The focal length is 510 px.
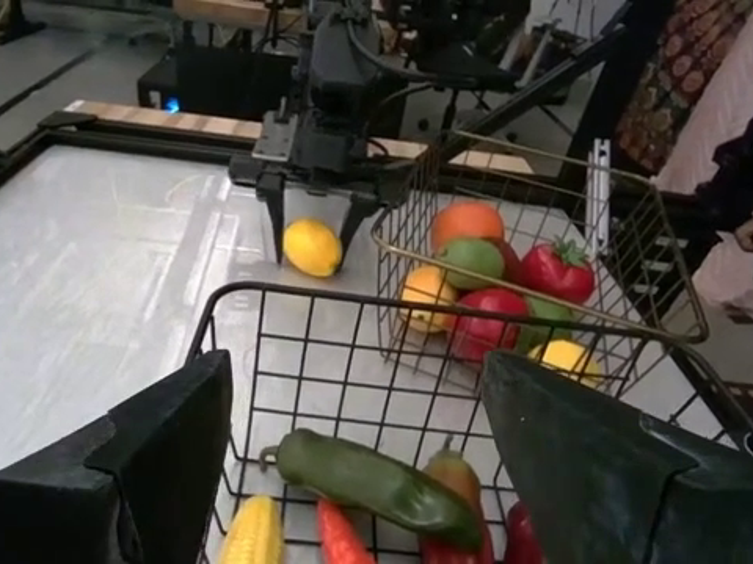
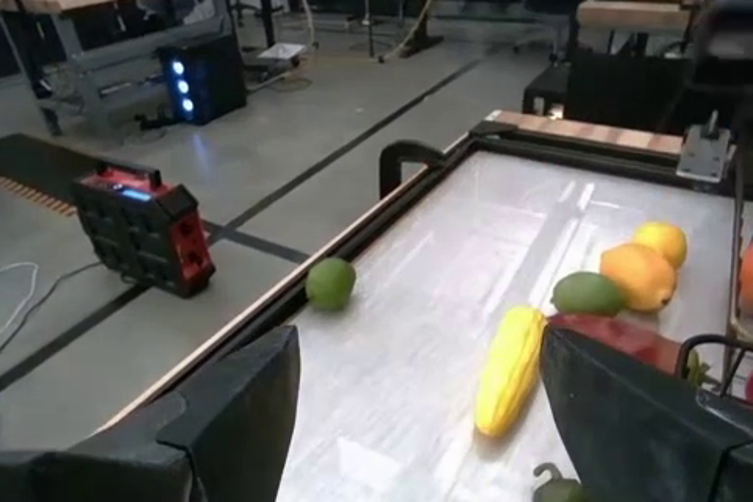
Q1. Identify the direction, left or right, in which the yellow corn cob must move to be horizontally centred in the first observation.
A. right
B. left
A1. A

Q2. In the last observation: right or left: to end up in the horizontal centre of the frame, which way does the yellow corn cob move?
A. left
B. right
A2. A

